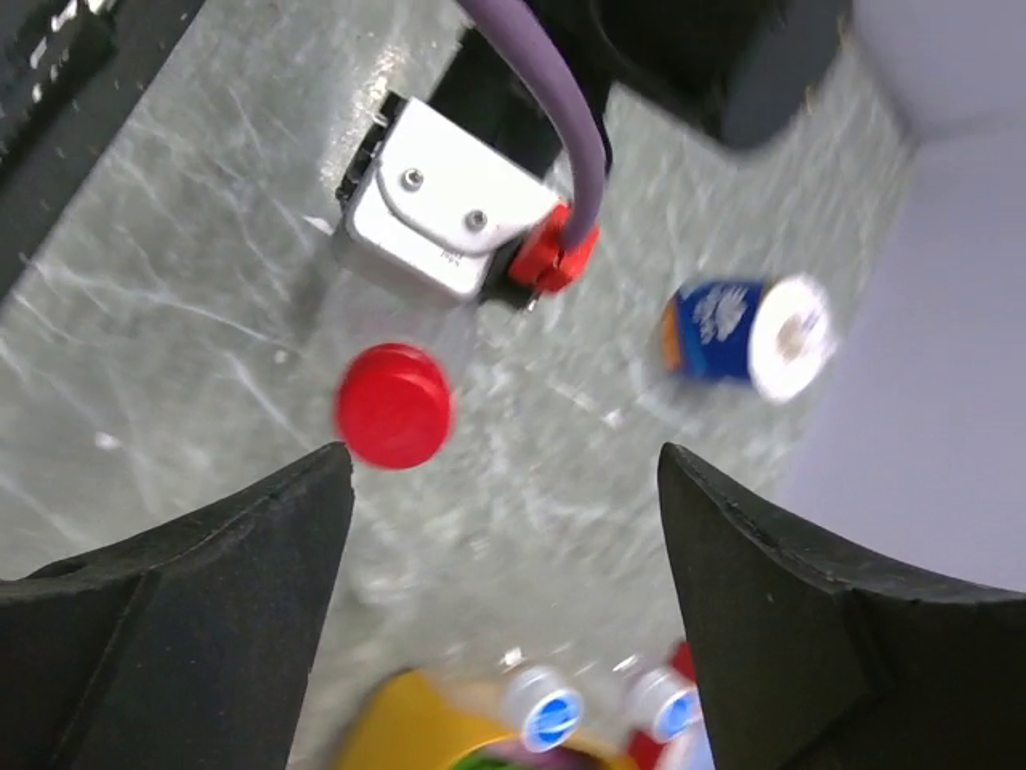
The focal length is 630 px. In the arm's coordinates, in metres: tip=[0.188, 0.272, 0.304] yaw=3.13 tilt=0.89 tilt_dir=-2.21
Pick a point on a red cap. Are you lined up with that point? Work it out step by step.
Red cap: pixel (393, 405)
Spot straight below the gripper: (441, 431)
Offset right in the image ≈ -0.013 m
Offset up in the image ≈ 0.009 m
Image right, in the arm's axes = (cos(yaw), sin(yaw)) = (cos(3.13), sin(3.13)) = (-1.000, 0.012)
Image up, in the arm's axes = (-sin(yaw), cos(yaw)) = (-0.012, -1.000)
Move = offset right × image right + offset up × image up = -0.013 × (-1.000, 0.012) + 0.009 × (-0.012, -1.000) = (0.013, -0.009) m
Target = tip + move = (0.188, 0.272) + (0.013, -0.009) = (0.201, 0.263) m
Length of the move = √(0.013² + (-0.009)²) = 0.016 m
Lined up (within 0.02 m)? 0.016 < 0.02, so yes
